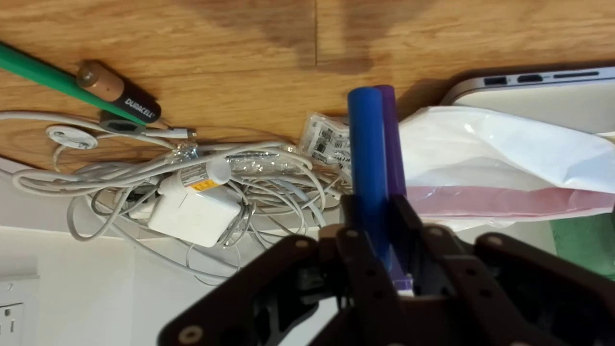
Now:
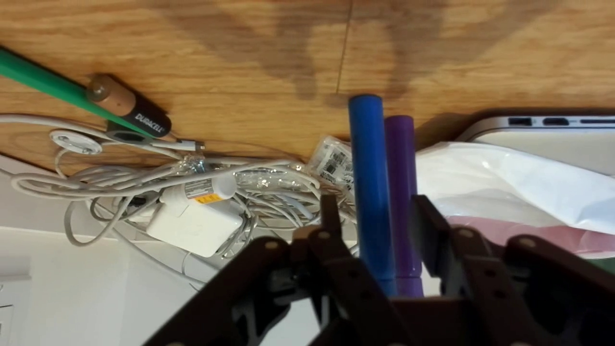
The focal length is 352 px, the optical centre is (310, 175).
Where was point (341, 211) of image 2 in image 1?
[336, 191]
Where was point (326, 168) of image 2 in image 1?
[317, 147]
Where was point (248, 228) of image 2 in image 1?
[246, 216]
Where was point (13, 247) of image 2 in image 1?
[20, 247]
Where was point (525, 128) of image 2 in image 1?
[501, 86]
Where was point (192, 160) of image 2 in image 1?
[185, 148]
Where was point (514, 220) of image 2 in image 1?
[504, 186]
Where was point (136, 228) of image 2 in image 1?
[137, 224]
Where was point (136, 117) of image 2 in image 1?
[126, 102]
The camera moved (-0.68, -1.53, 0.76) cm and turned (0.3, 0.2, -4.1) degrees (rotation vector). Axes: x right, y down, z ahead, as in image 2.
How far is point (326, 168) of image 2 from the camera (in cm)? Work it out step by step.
Match in image 1: (317, 147)
Lens distortion: small
Corrected for the turn = (317, 147) rotated by (-0.3, -0.2, 4.1) degrees = (318, 149)
Parallax in y = 149 − 168 = -19 px
Pixels from centre = 149 − 175 = -26 px
Depth = (focal length × move down − pixels from centre × move ahead) / parallax = (352 × (-1.53) − (-26) × 0.76) / (-19) = (-538.56 − (-19.76)) / (-19) = -518.8 / (-19) = 27.3 cm
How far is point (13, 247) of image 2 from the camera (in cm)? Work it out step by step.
Match in image 1: (20, 247)
Lens distortion: small
Corrected for the turn = (20, 247) rotated by (-0.3, -0.2, 4.1) degrees = (13, 228)
Parallax in y = 228 − 247 = -19 px
Pixels from centre = 228 − 175 = 53 px
Depth = (focal length × move down − pixels from centre × move ahead) / parallax = (352 × (-1.53) − 53 × 0.76) / (-19) = (-538.56 − 40.28) / (-19) = -578.84 / (-19) = 30.5 cm
